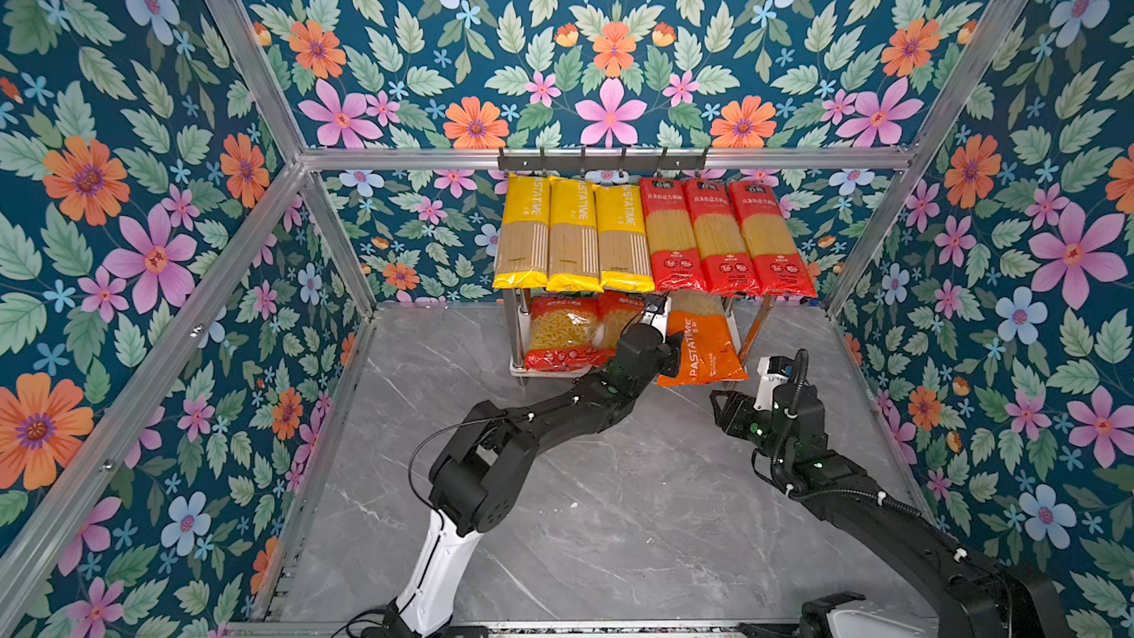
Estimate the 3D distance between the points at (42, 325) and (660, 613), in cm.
89.1
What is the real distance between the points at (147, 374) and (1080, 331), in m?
1.23
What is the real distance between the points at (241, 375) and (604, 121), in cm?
78.7
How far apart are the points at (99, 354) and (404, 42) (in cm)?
62.5
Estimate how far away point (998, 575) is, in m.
0.44
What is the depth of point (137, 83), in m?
0.63
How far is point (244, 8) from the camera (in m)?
0.77
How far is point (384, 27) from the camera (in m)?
0.79
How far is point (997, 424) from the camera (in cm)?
80.1
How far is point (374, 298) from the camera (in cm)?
126.4
